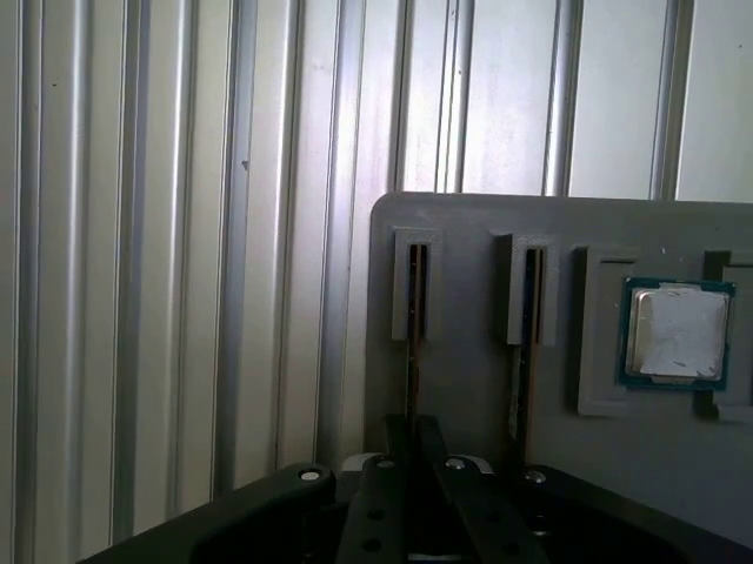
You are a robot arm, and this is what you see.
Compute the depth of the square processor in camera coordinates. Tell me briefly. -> 15.3 cm or so.
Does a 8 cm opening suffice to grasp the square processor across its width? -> yes
